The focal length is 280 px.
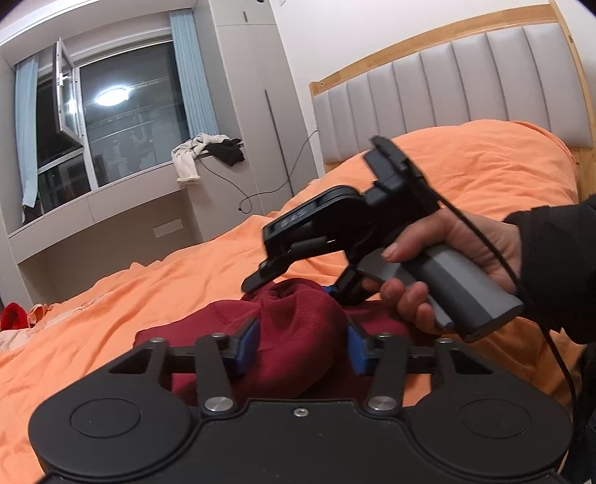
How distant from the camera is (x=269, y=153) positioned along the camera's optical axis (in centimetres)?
191.3

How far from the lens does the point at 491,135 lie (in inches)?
19.09

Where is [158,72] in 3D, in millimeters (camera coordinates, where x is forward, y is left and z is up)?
(2005, 1408, 1811)

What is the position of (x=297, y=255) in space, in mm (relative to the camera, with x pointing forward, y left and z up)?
(240, 5, 2)

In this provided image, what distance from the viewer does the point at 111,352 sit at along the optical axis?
316 millimetres

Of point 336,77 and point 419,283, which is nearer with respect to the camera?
point 419,283

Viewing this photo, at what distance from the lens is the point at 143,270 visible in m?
1.020

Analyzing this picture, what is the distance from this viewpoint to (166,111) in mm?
2168

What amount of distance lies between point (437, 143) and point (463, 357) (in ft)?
1.975

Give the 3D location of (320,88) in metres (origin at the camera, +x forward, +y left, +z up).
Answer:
(1.447, -0.110, 1.016)

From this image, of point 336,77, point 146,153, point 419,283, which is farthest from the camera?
point 146,153

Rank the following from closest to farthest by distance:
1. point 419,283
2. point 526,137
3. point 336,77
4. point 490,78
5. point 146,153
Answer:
1. point 419,283
2. point 526,137
3. point 490,78
4. point 336,77
5. point 146,153

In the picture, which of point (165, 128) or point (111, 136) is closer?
point (111, 136)

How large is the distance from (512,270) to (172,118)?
9.286 feet

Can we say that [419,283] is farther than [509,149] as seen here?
No

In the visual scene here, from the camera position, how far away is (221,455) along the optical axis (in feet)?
0.153

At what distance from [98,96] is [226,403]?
2.937 metres

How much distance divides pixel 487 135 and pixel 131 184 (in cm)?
179.9

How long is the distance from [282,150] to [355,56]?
0.894 meters

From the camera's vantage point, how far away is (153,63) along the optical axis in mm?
1930

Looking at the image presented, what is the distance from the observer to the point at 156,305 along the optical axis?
0.436 meters

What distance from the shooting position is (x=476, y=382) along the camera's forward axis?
0.063 m

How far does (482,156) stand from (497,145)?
64 millimetres
